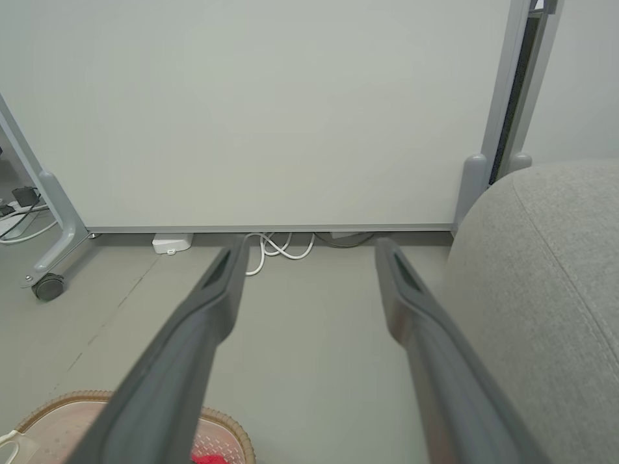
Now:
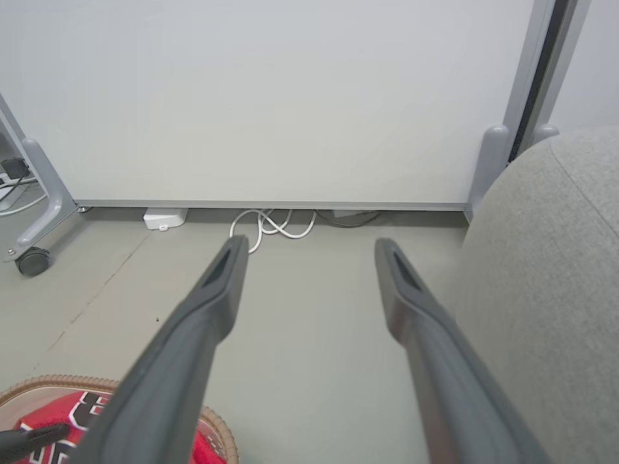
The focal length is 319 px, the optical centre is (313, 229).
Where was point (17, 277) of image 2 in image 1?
[33, 302]
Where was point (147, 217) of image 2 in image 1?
[156, 242]
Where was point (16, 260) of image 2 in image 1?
[33, 286]
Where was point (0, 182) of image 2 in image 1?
[12, 210]
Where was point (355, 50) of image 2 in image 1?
[346, 92]
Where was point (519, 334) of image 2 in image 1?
[488, 341]
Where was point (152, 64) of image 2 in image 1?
[164, 105]
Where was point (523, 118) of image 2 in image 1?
[499, 146]
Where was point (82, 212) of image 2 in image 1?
[92, 238]
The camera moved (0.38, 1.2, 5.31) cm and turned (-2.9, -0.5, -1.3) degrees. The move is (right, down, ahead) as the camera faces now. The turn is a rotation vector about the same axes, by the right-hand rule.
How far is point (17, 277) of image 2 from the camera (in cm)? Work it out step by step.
Match in image 1: (33, 302)
Lens distortion: too large to triangulate
Estimated depth ≈ 70.4 cm
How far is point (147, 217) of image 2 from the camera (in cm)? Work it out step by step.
Match in image 1: (156, 242)
Lens distortion: small
Without the rotation = (156, 242) rotated by (2.9, 0.5, 1.3) degrees = (159, 222)
Parallax in x = 159 - 147 = 12 px
Pixels from centre = 159 - 313 = -154 px
Depth = (focal length · move right - pixels from centre · move ahead) / parallax = (319 · 0.38 - (-154) · 5.31) / 12 = (121.22 - (-817.74)) / 12 = 938.96 / 12 = 78.2 cm
